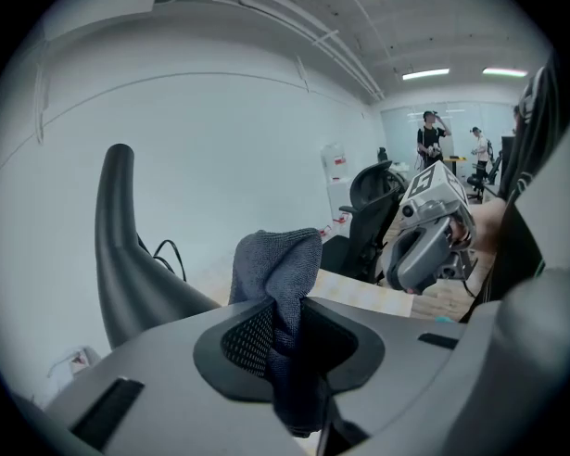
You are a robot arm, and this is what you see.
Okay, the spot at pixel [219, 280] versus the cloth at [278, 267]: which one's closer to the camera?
The cloth at [278, 267].

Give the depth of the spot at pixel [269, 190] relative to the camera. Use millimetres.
1184 mm.

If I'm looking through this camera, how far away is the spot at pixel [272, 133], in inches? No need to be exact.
45 in.

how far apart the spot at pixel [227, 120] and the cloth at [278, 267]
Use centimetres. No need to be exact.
122 cm.

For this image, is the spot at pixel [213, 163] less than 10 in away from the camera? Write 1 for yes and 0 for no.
0

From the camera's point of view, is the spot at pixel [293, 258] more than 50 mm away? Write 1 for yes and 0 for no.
1

